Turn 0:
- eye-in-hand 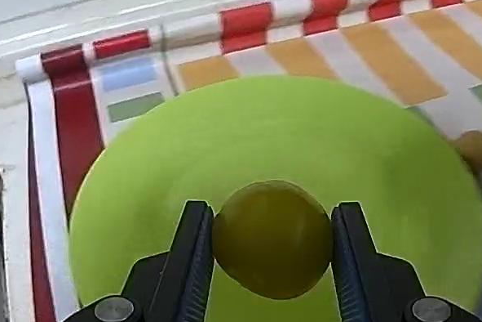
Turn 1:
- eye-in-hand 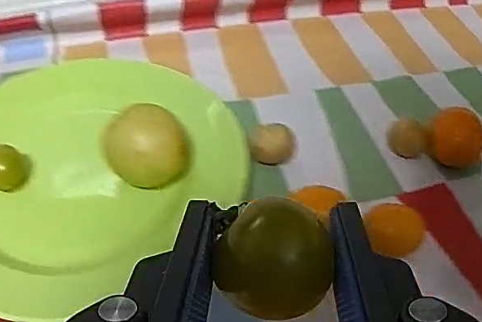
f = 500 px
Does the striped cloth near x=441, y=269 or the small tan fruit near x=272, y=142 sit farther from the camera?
the small tan fruit
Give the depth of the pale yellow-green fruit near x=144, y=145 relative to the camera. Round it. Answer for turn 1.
11 inches
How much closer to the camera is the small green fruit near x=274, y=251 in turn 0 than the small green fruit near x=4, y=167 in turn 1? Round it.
6 inches
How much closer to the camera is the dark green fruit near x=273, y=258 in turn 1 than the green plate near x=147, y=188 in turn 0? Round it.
7 inches
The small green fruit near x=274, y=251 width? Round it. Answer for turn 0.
1 inch
